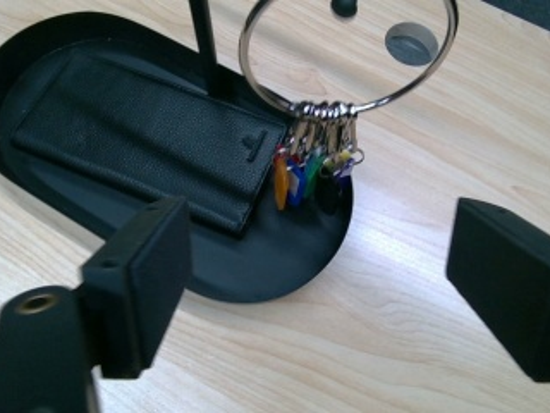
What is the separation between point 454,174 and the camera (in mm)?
301

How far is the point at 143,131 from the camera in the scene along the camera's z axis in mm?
284

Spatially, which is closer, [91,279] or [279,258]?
[91,279]

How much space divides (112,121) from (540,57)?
38.1 cm

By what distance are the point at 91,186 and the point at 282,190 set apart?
14.6 centimetres

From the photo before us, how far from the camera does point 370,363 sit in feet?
0.841

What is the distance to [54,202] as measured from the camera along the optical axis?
0.929 feet

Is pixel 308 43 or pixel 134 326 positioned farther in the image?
pixel 308 43

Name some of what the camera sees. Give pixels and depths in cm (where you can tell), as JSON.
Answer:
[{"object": "key ring", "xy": [346, 54]}, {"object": "colored tags", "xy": [313, 169], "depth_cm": 24.2}]

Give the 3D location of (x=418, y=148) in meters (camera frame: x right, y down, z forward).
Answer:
(0.119, -0.048, 0.306)

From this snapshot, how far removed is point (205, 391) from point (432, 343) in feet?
0.527

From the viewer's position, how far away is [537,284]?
7.0cm

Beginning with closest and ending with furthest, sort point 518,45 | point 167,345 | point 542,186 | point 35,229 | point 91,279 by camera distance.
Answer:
point 91,279
point 167,345
point 35,229
point 542,186
point 518,45

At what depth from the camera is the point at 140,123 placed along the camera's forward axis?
286mm

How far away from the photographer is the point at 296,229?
0.281 meters

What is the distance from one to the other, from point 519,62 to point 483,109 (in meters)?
0.066

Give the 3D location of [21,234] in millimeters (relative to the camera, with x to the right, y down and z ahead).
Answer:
(-185, 21, 277)

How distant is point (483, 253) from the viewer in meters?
0.085
